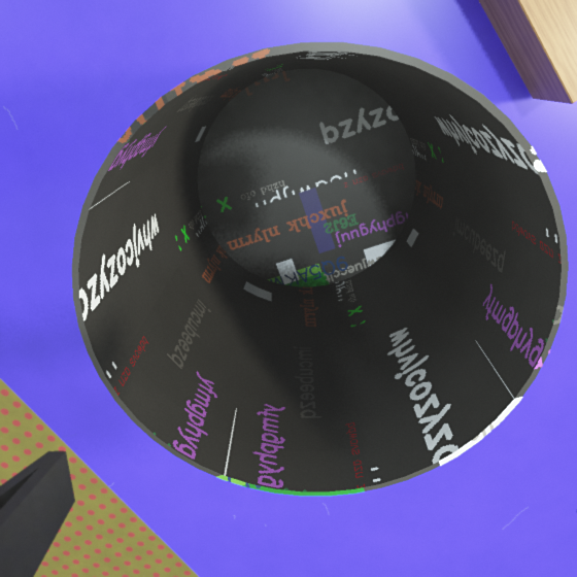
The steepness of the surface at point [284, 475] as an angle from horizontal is 90 degrees.
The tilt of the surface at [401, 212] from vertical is 90 degrees.
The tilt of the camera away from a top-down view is 23 degrees.
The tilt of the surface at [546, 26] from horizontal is 0 degrees.
